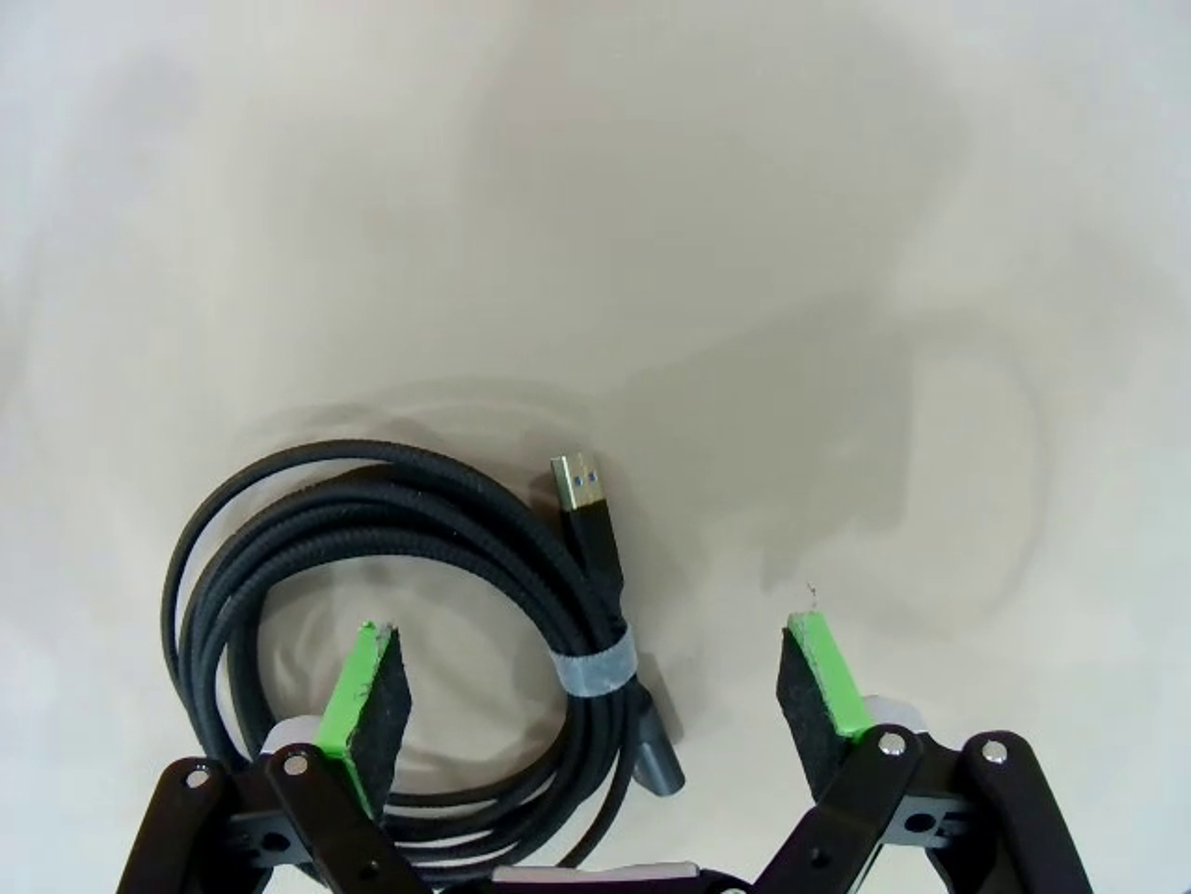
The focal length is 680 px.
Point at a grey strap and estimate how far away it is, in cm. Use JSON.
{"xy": [600, 663], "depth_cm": 14.8}
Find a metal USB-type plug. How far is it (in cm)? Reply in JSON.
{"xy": [579, 485], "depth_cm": 15.4}
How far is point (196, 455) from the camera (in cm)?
15.7
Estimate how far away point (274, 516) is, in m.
0.14
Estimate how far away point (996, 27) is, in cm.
14.2
